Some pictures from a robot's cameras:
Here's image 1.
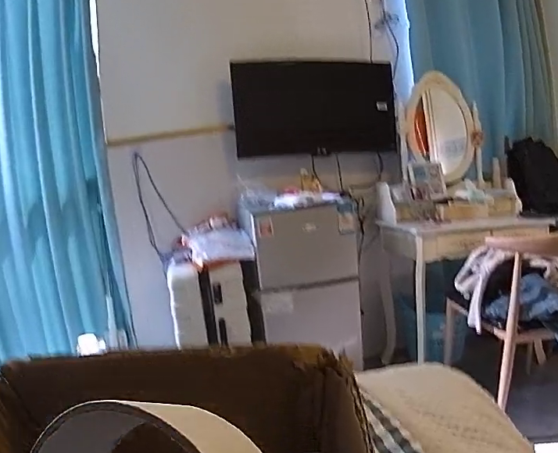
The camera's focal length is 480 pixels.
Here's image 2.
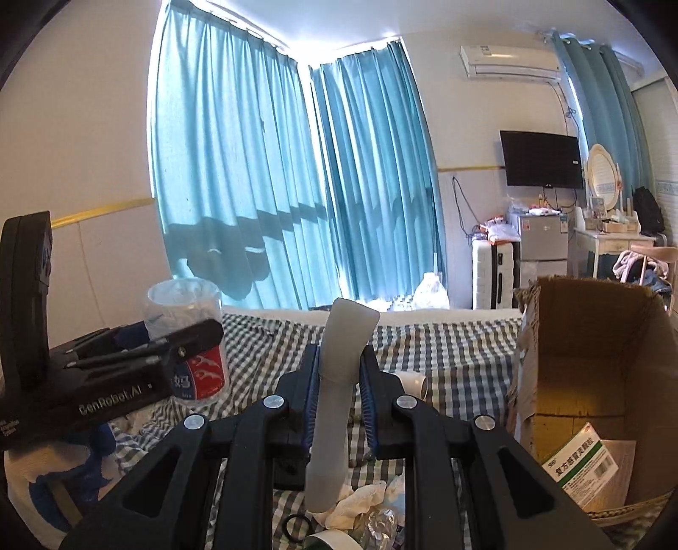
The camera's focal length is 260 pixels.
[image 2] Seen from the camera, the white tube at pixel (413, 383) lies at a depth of 0.31 metres.
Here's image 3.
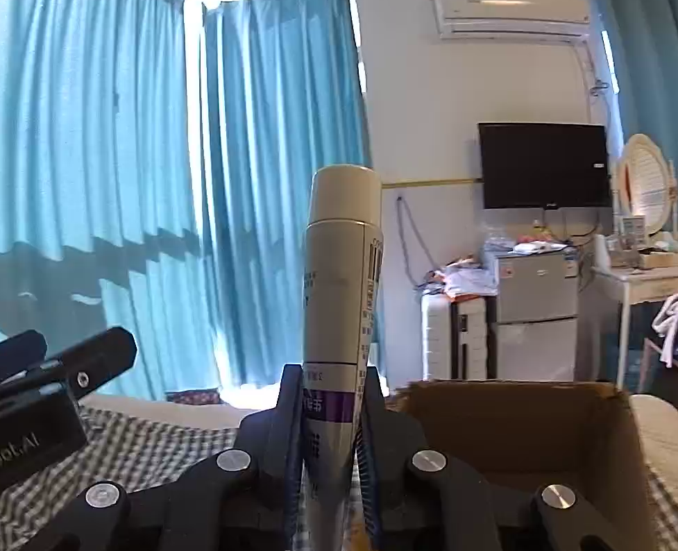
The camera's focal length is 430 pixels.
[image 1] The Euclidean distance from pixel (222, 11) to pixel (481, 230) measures 1.43 metres.
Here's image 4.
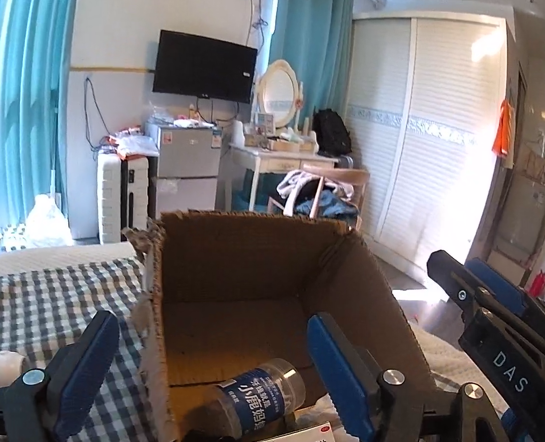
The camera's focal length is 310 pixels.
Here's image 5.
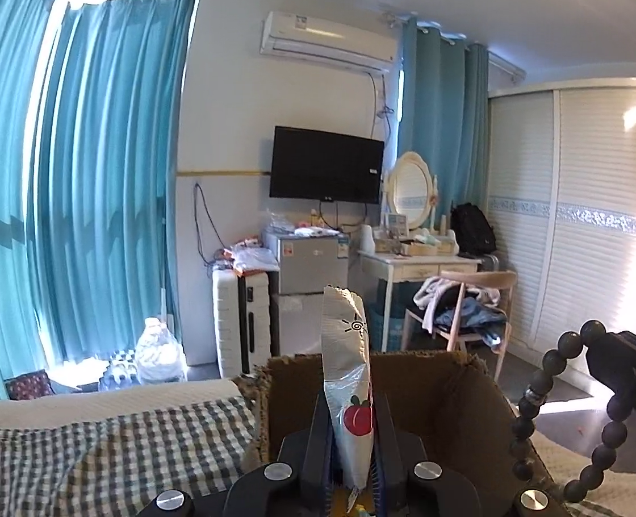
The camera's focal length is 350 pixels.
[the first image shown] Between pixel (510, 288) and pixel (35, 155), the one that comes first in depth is pixel (510, 288).
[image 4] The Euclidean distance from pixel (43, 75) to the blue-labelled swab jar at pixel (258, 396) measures 2.06 metres.
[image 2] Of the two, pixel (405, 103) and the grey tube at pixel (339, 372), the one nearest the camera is the grey tube at pixel (339, 372).
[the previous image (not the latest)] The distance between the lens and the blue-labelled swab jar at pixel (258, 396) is 0.24 metres.
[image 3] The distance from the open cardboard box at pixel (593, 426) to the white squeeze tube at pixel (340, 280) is 0.39 metres.
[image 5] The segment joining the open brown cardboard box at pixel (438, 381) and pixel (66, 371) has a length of 2.18 metres.
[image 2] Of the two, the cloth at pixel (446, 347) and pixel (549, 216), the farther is pixel (549, 216).
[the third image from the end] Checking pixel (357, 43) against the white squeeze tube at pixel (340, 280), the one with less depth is the white squeeze tube at pixel (340, 280).
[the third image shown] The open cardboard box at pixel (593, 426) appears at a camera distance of 0.35 metres.
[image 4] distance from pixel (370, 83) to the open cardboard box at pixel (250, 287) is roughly 2.58 metres
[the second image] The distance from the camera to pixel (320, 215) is 2.08 metres.
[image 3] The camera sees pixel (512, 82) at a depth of 1.94 metres.
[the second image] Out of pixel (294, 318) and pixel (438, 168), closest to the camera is pixel (294, 318).
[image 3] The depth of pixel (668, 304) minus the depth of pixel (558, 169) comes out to -0.50 metres.
